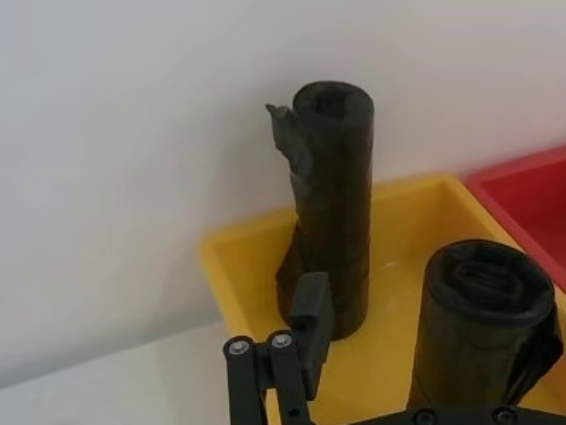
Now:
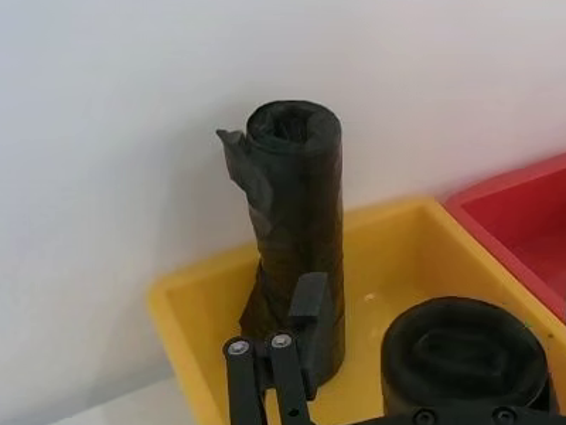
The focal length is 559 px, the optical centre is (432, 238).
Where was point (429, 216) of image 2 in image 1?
[450, 191]
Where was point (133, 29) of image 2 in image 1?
[202, 13]
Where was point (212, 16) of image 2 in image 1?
[269, 4]
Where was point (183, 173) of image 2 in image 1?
[234, 141]
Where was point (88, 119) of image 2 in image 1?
[159, 90]
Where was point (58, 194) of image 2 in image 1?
[130, 154]
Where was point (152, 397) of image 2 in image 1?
[196, 339]
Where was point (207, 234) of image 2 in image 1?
[251, 196]
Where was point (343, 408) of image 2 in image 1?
[363, 359]
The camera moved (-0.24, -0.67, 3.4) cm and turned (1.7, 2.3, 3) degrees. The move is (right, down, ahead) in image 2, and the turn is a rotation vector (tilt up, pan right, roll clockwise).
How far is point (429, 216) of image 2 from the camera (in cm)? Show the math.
In image 1: (450, 191)
Lens distortion: small
Corrected for the turn = (450, 191) rotated by (-1.7, -2.3, -3) degrees = (426, 207)
Parallax in y = 207 − 216 = -9 px, too small to triangulate
Estimated depth ≈ 36.4 cm
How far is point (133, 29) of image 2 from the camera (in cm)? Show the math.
In image 1: (202, 13)
Lens distortion: small
Corrected for the turn = (202, 13) rotated by (-1.7, -2.3, -3) degrees = (167, 41)
Parallax in x = 167 − 133 = 34 px
Pixels from centre = 167 − 432 = -265 px
Depth = (focal length × move right − pixels from centre × move ahead) / parallax = (559 × (-0.24) − (-265) × 3.4) / 34 = (-134.16 − (-901)) / 34 = 766.84 / 34 = 22.6 cm
